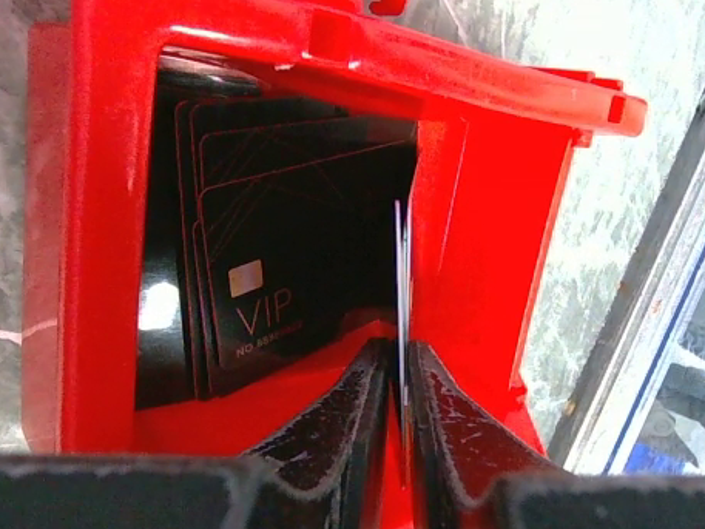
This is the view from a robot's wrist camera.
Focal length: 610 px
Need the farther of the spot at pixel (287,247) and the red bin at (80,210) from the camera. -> the spot at pixel (287,247)
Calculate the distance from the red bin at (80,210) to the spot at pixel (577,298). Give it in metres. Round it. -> 0.29 metres
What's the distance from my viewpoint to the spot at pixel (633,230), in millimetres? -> 335 millimetres
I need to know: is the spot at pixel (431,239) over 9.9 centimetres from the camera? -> yes
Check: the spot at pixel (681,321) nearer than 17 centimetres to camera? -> no
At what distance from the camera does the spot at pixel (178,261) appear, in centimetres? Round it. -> 16 centimetres
